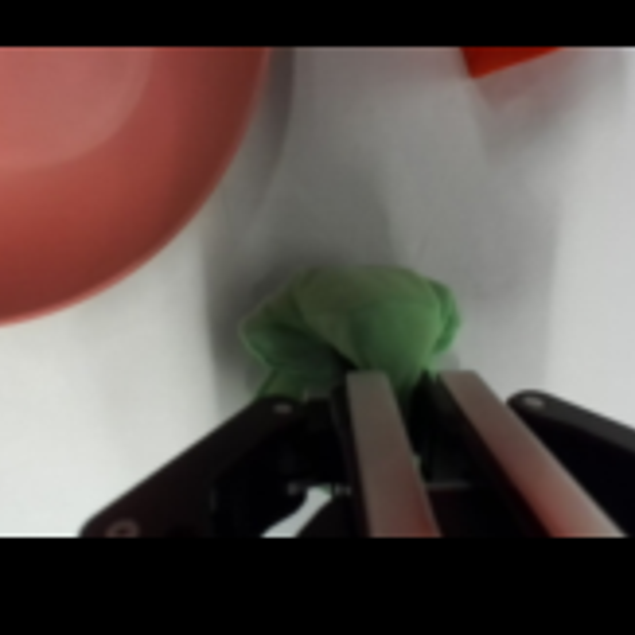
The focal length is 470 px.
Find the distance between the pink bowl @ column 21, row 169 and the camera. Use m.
approximately 0.155m
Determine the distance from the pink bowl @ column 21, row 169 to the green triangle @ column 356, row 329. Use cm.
approximately 12.9cm
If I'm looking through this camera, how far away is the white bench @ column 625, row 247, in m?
approximately 0.196m
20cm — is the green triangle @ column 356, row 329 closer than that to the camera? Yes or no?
yes
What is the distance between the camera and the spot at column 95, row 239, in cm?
approximately 13.6cm
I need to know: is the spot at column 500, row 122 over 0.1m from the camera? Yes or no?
yes
